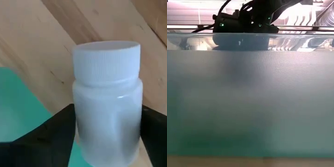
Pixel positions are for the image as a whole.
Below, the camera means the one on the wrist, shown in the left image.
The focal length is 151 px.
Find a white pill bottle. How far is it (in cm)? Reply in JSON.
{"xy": [108, 106], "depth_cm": 7.8}
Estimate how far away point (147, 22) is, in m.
0.085
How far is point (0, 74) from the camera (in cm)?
12.6
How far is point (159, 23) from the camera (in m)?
0.083
